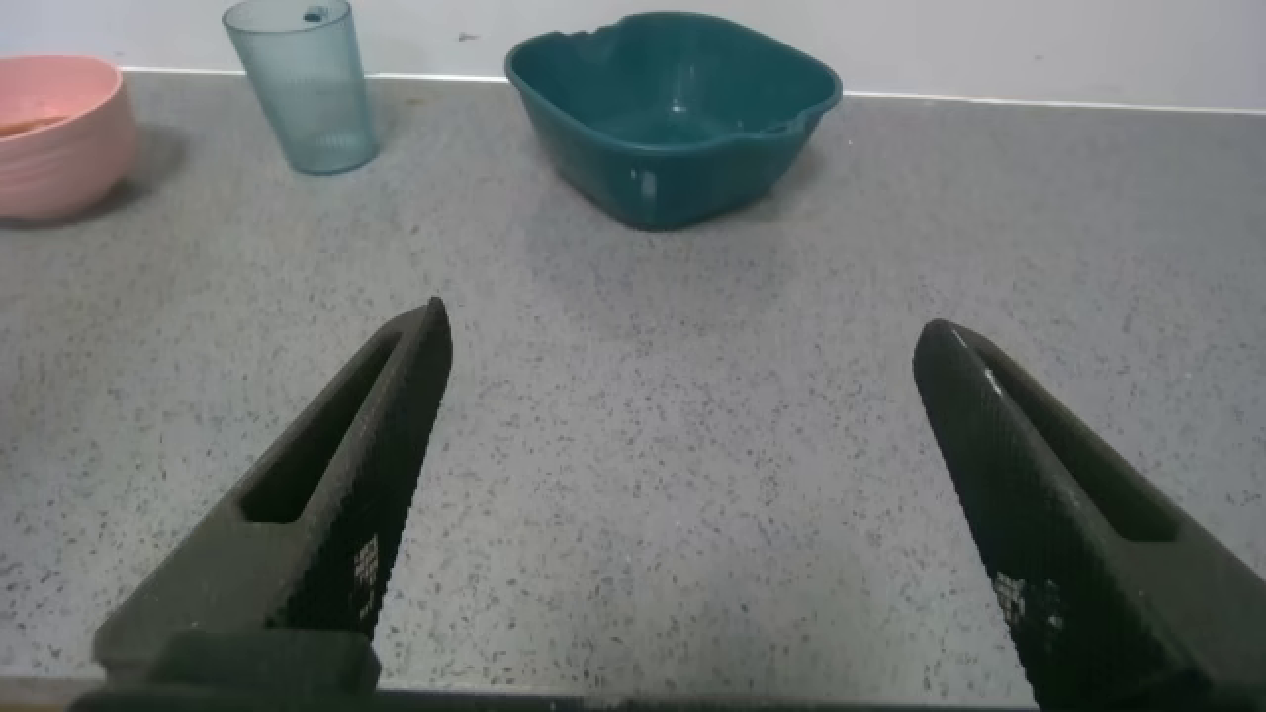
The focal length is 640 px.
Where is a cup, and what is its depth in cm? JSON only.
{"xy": [291, 36], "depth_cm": 41.9}
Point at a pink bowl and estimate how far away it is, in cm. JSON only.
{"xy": [68, 155], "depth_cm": 41.0}
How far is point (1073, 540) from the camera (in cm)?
7.9
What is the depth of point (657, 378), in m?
0.359
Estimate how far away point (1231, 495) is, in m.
0.313
